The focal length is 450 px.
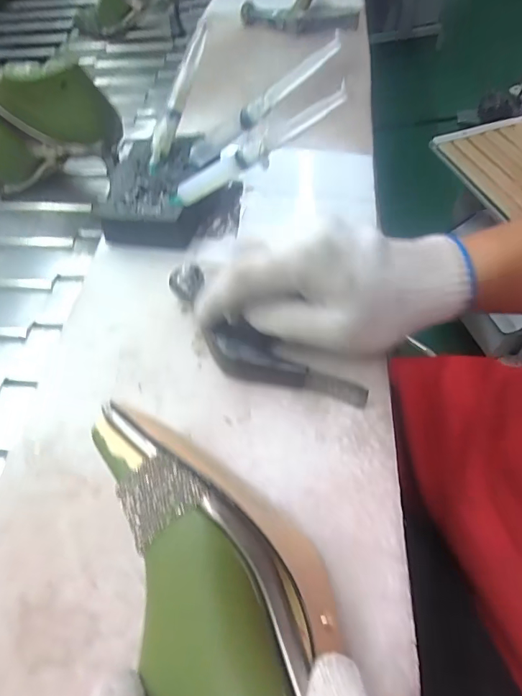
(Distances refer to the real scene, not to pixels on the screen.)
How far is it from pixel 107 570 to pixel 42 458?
0.086 meters

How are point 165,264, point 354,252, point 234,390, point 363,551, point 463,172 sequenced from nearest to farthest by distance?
point 363,551 < point 354,252 < point 234,390 < point 165,264 < point 463,172

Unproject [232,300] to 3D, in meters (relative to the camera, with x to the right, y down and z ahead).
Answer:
(-0.018, -0.031, 0.294)

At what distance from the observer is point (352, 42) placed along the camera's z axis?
0.630 meters

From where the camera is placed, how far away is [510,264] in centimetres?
28.9

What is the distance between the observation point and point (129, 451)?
210 mm

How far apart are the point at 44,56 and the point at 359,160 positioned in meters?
0.730

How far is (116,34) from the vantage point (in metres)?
0.865

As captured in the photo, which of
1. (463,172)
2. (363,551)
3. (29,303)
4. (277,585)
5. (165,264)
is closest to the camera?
(277,585)

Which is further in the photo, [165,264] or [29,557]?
[165,264]

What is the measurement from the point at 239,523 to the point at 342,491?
98 mm

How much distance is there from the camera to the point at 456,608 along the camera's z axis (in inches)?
17.71

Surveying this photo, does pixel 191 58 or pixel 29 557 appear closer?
pixel 29 557

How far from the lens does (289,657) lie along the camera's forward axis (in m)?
0.182

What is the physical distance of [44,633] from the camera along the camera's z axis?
236 mm

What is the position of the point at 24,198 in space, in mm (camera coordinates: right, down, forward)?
(-295, -186, 564)

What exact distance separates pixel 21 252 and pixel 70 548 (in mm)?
373

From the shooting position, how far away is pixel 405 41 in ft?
7.300

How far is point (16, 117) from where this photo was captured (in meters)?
0.484

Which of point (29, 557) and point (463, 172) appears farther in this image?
point (463, 172)

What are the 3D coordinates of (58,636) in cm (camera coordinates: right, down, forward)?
(-10.5, 15.0, 23.5)

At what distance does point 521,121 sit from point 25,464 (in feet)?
3.603

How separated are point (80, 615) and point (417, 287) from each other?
10.52 inches
